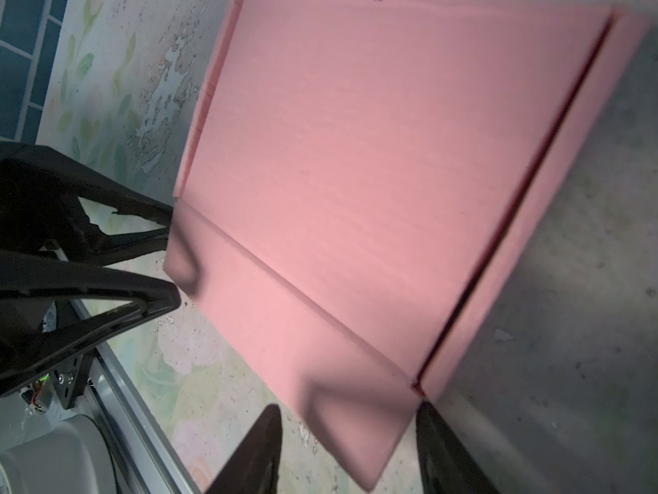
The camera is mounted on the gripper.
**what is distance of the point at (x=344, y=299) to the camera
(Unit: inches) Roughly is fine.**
Approx. 4 inches

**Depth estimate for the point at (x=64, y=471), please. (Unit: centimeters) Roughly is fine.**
Approx. 22 centimeters

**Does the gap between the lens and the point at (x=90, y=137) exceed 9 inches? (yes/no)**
Yes

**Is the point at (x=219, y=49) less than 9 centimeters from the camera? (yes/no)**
No

